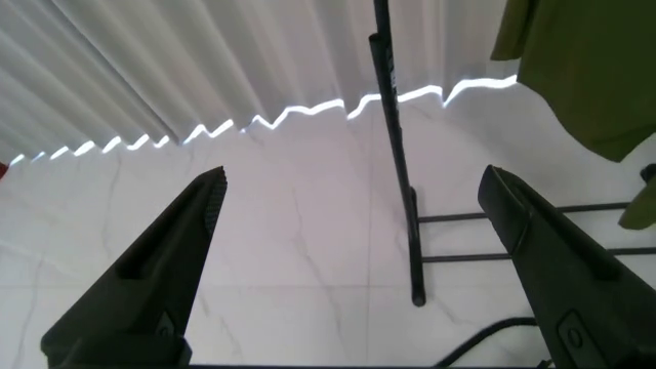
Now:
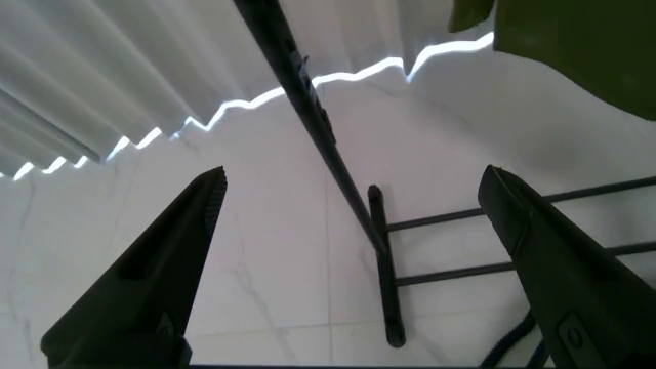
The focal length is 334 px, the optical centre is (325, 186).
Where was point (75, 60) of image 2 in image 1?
[182, 62]
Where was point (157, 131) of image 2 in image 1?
[228, 124]
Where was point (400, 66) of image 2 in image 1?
[438, 93]
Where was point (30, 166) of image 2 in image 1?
[118, 140]
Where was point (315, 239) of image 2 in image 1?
[360, 222]
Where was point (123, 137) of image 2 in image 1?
[200, 125]
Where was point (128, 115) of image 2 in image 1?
[210, 105]
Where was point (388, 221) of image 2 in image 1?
[419, 215]
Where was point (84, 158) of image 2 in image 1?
[166, 139]
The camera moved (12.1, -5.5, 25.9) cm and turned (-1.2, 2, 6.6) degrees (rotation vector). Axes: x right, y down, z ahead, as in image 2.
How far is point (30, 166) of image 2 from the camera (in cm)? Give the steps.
In image 1: (118, 140)
Lens distortion: small
With the camera's turn undone = (118, 140) rotated by (1.2, -2, -6.6) degrees = (97, 157)
Parallax in x = 97 - 30 = 67 px
Pixels from centre = 97 - 325 = -228 px
Depth = (focal length * move right - pixels from centre * move ahead) / parallax = (334 * 12.1 - (-228) * 25.9) / 67 = (4041.4 - (-5905.2)) / 67 = 9946.6 / 67 = 148.5 cm
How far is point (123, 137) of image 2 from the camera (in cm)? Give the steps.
In image 1: (200, 125)
Lens distortion: small
With the camera's turn undone = (200, 125) rotated by (1.2, -2, -6.6) degrees = (179, 133)
Parallax in x = 179 - 123 = 56 px
Pixels from centre = 179 - 325 = -146 px
Depth = (focal length * move right - pixels from centre * move ahead) / parallax = (334 * 12.1 - (-146) * 25.9) / 56 = (4041.4 - (-3781.4)) / 56 = 7822.8 / 56 = 139.7 cm
